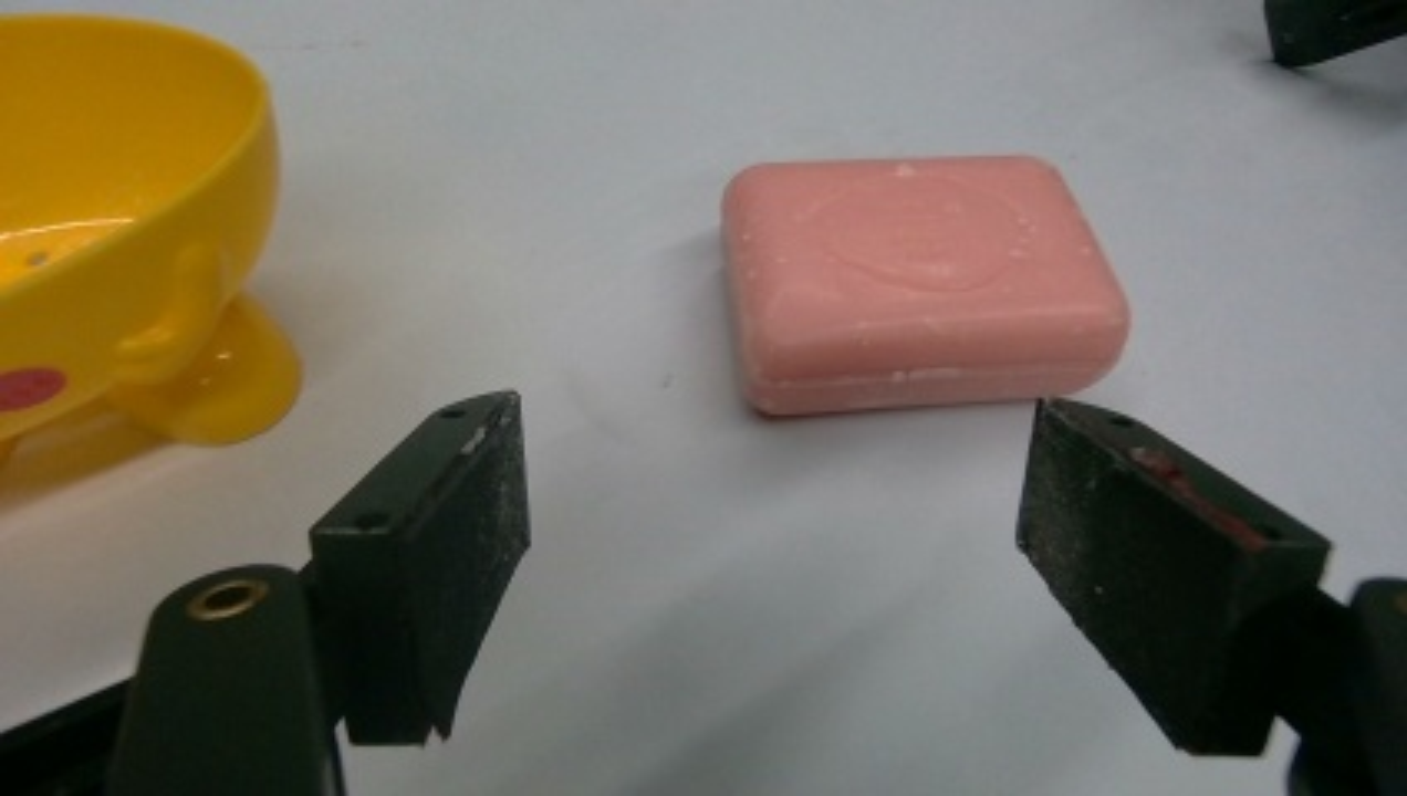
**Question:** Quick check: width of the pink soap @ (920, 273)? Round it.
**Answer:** 7 centimetres

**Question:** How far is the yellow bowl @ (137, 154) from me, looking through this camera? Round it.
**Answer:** 13 centimetres

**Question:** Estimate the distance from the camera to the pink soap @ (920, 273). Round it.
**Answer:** 14 centimetres

